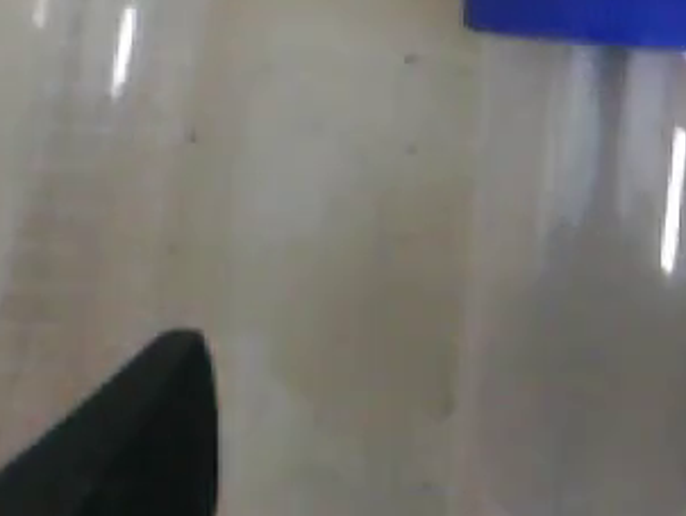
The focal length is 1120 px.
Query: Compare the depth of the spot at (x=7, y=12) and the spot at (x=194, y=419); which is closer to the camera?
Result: spot at (x=194, y=419)
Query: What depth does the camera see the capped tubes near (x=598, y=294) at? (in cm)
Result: 14.2
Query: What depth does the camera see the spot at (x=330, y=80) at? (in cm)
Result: 14.4
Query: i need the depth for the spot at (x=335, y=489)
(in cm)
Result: 15.3
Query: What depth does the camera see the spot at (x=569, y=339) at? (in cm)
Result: 14.3
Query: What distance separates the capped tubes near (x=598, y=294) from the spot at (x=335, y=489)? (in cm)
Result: 4.3
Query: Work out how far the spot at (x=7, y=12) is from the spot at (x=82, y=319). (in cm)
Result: 4.1
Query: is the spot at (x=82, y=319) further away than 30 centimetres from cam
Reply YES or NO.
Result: NO
